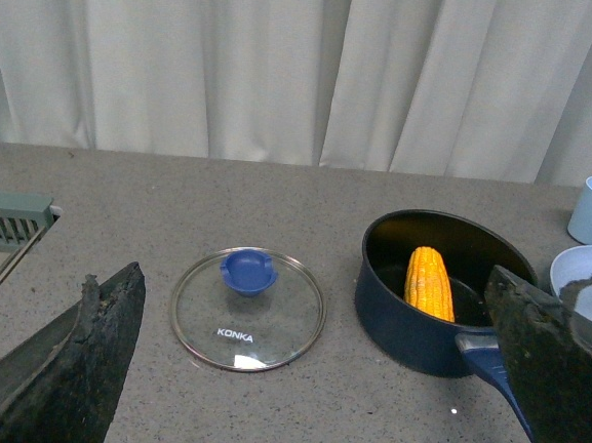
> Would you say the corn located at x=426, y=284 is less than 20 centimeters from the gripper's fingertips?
nope
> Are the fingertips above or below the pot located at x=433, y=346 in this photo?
In the photo, the fingertips are above the pot located at x=433, y=346.
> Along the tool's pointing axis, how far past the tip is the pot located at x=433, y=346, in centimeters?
Something like 17.4 centimeters.
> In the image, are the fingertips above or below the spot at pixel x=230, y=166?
The fingertips appear below the spot at pixel x=230, y=166 in the image.
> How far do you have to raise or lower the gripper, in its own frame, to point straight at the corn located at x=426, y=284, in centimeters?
Move the gripper 21.7 centimeters down.
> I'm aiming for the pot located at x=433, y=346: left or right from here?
Should be right.
